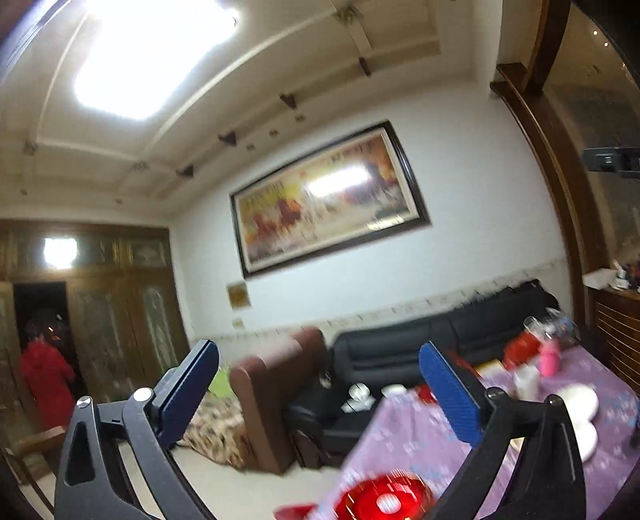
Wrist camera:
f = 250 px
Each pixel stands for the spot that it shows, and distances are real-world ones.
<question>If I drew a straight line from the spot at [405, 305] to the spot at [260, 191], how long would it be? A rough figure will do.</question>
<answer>about 1.8 metres</answer>
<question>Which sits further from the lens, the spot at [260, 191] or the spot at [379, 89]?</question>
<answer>the spot at [260, 191]</answer>
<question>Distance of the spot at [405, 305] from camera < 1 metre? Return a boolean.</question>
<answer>false</answer>
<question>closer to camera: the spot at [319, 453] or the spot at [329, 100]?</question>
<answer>the spot at [319, 453]</answer>
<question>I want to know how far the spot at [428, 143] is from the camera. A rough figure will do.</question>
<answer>about 1.8 metres</answer>
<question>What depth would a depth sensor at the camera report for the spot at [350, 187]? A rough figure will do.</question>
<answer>about 2.1 metres</answer>
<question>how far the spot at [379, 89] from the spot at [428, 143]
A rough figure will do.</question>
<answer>about 0.7 metres</answer>
